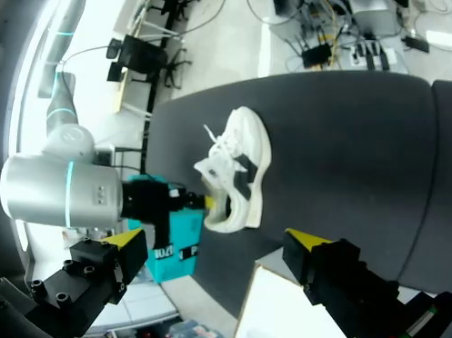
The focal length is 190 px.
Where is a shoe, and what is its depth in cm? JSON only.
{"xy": [238, 159], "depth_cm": 40.1}
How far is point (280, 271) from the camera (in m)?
0.273
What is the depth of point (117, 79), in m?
2.500
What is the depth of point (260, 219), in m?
0.428
